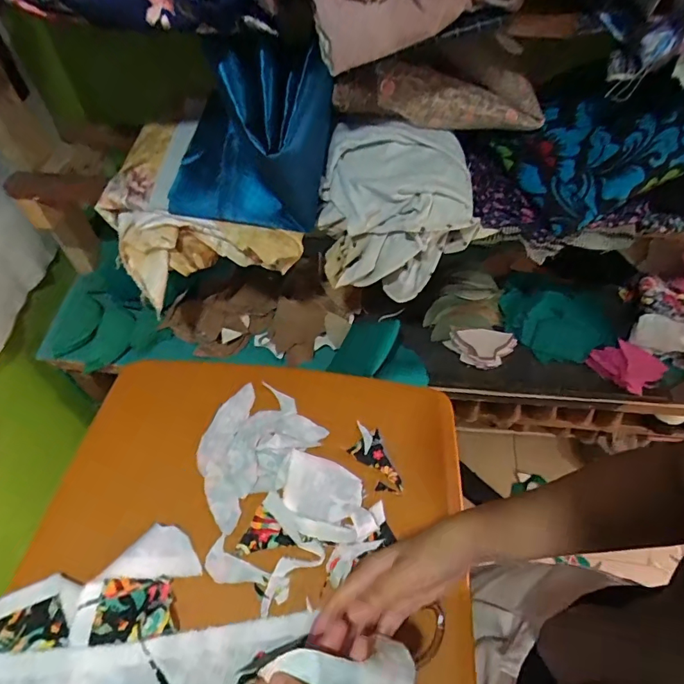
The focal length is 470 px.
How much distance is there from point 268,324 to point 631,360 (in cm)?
60.3

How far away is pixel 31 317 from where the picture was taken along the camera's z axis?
2.832 feet

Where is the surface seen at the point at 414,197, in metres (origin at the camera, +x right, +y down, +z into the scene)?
(0.083, -0.164, 0.533)

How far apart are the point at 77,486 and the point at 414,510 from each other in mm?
652

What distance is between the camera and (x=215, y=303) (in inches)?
32.20

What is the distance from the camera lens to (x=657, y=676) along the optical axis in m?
0.218

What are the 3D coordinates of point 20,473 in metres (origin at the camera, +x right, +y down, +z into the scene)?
(-0.609, 0.249, 0.879)

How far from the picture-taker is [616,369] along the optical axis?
0.751 metres

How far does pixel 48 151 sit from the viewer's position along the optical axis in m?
0.713

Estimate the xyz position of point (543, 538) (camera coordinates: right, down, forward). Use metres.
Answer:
(0.163, 0.159, 0.376)

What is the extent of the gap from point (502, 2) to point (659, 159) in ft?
0.787

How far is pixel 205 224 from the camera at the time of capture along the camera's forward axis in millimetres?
565

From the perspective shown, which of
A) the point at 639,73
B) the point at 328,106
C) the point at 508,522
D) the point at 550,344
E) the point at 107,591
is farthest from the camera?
the point at 550,344

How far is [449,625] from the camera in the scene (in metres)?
0.467

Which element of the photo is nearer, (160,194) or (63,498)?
(160,194)

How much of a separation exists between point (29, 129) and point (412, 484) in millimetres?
734

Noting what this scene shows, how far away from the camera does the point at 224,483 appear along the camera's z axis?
0.555m

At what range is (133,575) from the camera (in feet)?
1.577

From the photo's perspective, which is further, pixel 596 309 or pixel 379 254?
pixel 596 309

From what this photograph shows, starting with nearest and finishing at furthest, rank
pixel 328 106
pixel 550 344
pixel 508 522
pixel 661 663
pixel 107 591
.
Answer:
pixel 661 663 < pixel 508 522 < pixel 107 591 < pixel 328 106 < pixel 550 344

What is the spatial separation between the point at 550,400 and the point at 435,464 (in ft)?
1.018

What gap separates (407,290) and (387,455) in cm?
21.1

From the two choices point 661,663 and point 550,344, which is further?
point 550,344
